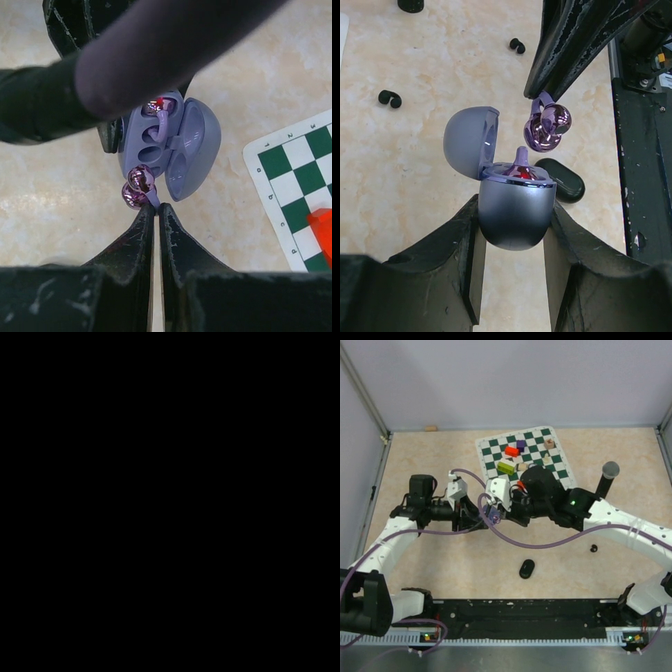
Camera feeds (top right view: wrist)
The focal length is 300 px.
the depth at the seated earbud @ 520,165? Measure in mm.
Looks like 104 millimetres.
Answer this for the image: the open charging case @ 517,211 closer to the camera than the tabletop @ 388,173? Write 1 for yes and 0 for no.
1
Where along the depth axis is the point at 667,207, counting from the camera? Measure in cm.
38.3 centimetres, roughly.
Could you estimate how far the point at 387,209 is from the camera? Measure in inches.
Depth: 12.0 inches.
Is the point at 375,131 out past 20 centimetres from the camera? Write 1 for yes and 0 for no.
1
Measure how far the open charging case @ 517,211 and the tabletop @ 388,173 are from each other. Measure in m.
~0.262 metres
